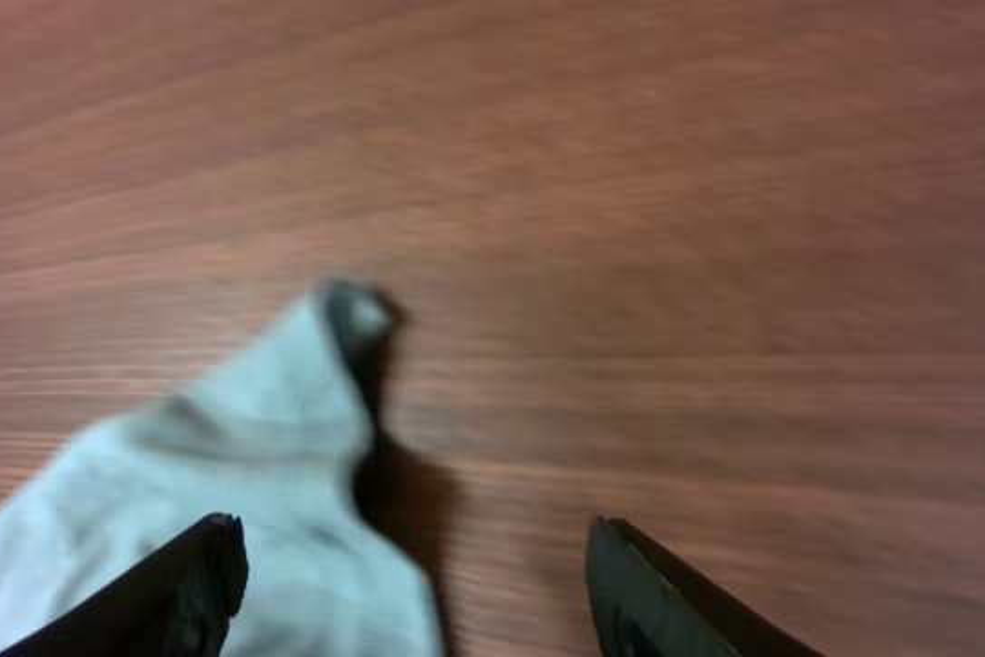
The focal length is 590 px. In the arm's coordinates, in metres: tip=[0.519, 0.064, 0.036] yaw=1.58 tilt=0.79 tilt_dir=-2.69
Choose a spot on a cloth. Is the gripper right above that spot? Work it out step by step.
Cloth: pixel (248, 446)
Spot straight below the gripper: (496, 528)
Offset right in the image ≈ -0.072 m
Offset up in the image ≈ 0.021 m
Image right, in the arm's axes = (cos(yaw), sin(yaw)) = (cos(1.58), sin(1.58)) = (-0.009, 1.000)
Image up, in the arm's axes = (-sin(yaw), cos(yaw)) = (-1.000, -0.009)
Move = offset right * image right + offset up * image up = -0.072 * (-0.009, 1.000) + 0.021 * (-1.000, -0.009) = (-0.020, -0.072) m
New position = tip + move = (0.519, 0.064) + (-0.020, -0.072) = (0.499, -0.008) m
Length of the move = sqrt((-0.020)^2 + (-0.072)^2) = 0.075 m
Lined up (within 0.02 m)? 0.075 >= 0.02, so no
